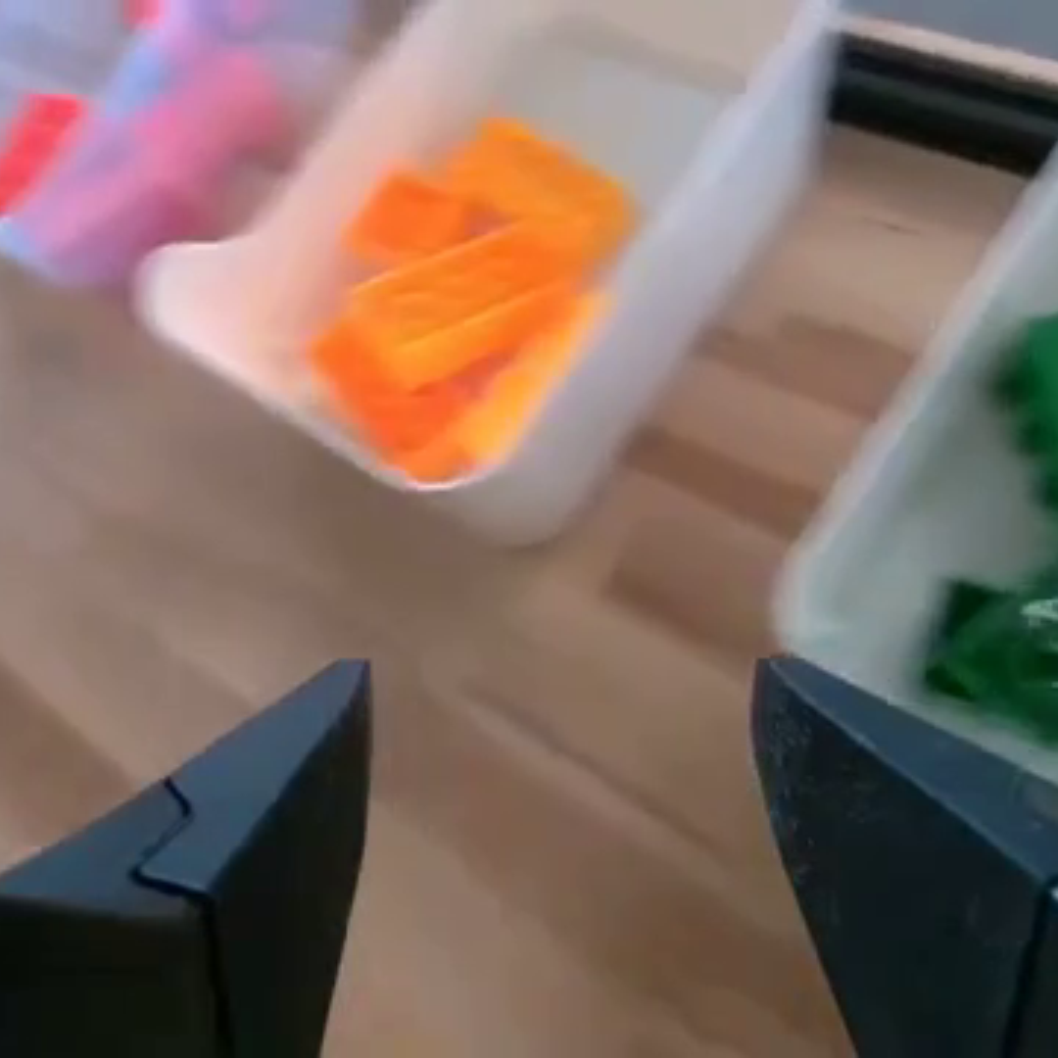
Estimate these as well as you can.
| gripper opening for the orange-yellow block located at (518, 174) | 0.028 m |
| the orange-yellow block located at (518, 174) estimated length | 0.066 m |
